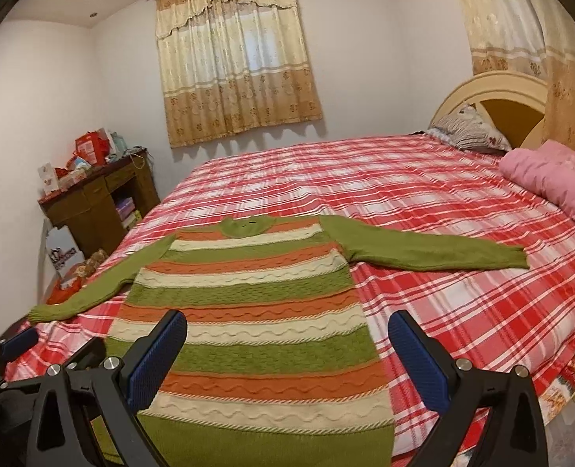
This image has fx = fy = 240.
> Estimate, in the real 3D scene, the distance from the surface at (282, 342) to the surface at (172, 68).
249.7 cm
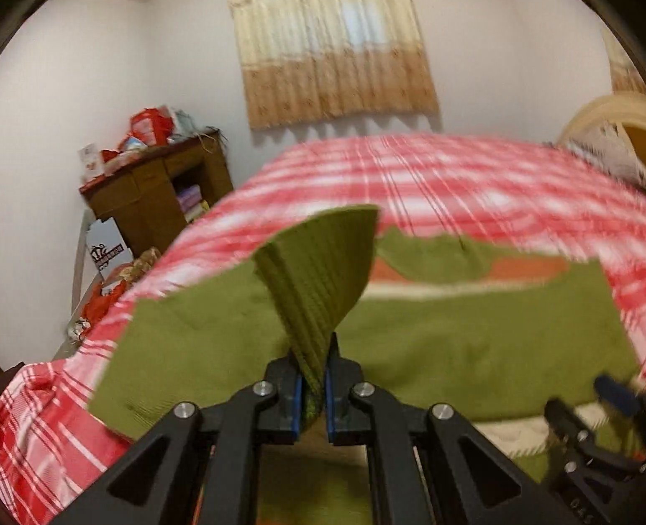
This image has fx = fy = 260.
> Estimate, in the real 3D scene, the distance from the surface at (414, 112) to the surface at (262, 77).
120.0 cm
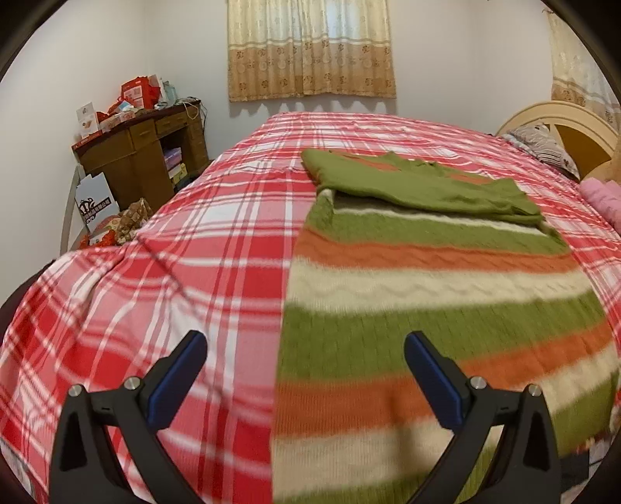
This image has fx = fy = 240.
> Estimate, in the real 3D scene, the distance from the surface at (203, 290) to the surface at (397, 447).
17.2 cm
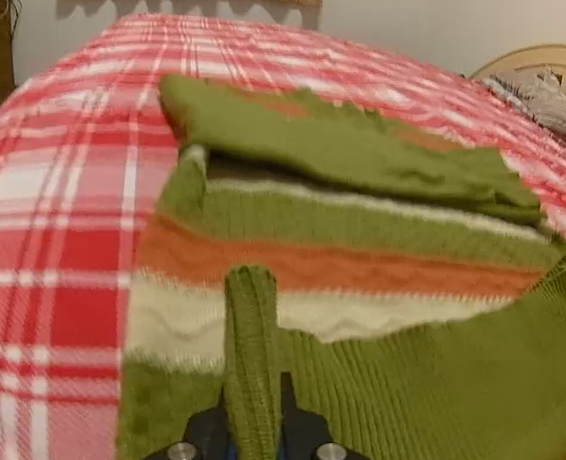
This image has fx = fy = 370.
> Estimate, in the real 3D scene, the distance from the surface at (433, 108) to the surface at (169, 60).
47.7 cm
